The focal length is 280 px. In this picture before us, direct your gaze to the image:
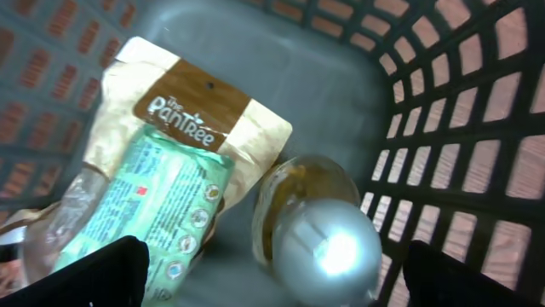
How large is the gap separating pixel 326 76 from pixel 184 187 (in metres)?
0.154

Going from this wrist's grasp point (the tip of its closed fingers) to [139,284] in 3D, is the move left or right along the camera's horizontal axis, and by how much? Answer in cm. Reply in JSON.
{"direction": "left", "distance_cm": 4.6}

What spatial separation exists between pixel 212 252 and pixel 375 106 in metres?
0.188

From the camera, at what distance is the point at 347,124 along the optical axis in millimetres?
245

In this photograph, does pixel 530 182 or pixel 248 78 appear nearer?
pixel 530 182

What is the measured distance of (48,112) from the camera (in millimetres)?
187

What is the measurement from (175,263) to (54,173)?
0.390 ft

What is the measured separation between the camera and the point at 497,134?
0.124m

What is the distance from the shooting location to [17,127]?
0.559 ft

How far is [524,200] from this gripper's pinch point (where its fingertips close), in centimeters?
9.7

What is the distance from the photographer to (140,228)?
0.181 meters

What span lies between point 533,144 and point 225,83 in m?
0.200

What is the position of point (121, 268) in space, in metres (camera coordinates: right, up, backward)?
(-0.046, -0.035, -0.084)

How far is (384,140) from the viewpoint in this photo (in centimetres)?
22.9

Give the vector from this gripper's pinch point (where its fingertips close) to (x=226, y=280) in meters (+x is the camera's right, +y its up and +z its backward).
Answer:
(-0.039, -0.073, -0.138)

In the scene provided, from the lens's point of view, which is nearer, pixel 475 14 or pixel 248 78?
pixel 475 14

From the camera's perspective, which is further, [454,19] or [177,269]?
[177,269]

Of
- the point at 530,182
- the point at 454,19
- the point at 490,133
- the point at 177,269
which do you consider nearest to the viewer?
the point at 530,182

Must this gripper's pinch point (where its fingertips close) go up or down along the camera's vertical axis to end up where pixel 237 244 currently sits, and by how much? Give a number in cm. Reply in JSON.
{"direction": "down", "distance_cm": 4.3}

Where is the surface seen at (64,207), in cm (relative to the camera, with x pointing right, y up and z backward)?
(-14.4, -3.7, -18.9)

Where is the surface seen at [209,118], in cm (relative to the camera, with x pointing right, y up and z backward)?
(-5.0, 2.8, -21.8)

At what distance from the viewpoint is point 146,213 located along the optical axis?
18.3 centimetres

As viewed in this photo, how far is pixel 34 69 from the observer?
16.7cm

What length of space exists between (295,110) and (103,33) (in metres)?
0.160

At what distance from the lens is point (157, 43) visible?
24.0cm

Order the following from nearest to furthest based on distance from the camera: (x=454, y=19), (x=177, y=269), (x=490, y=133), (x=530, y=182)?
1. (x=530, y=182)
2. (x=490, y=133)
3. (x=454, y=19)
4. (x=177, y=269)
